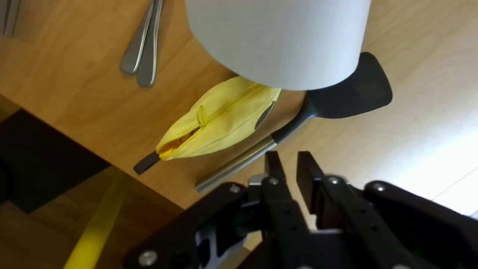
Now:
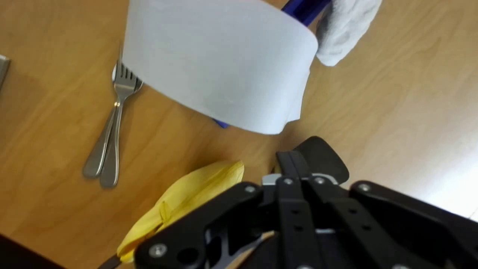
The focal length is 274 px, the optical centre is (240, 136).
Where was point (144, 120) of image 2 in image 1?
[184, 15]
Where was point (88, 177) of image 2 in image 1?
[125, 73]
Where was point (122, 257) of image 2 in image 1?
[161, 155]
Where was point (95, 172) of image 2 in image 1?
[132, 69]
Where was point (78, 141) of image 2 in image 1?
[115, 32]
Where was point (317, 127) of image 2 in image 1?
[370, 41]
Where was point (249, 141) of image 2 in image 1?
hidden
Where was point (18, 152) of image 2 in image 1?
[54, 39]
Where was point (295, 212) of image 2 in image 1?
on the gripper
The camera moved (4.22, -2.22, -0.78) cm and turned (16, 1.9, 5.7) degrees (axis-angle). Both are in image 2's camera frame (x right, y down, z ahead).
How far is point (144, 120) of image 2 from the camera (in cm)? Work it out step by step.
In image 1: (184, 15)
Lens distortion: small
Without the rotation = (184, 15) rotated by (-16, -1.9, -5.7) degrees = (172, 104)
Parallax in x = 172 - 144 = 28 px
Pixels from centre = 172 - 240 = -68 px
Depth = (focal length × move right - pixels from centre × move ahead) / parallax = (274 × 4.22 - (-68) × (-0.78)) / 28 = (1156.28 - 53.04) / 28 = 1103.24 / 28 = 39.4 cm
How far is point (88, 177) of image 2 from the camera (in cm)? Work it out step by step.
In image 1: (125, 73)
Lens distortion: small
Without the rotation = (125, 73) rotated by (-16, -1.9, -5.7) degrees = (115, 162)
Parallax in x = 115 - 88 = 27 px
Pixels from centre = 115 - 240 = -125 px
Depth = (focal length × move right - pixels from centre × move ahead) / parallax = (274 × 4.22 - (-125) × (-0.78)) / 27 = (1156.28 - 97.5) / 27 = 1058.78 / 27 = 39.2 cm
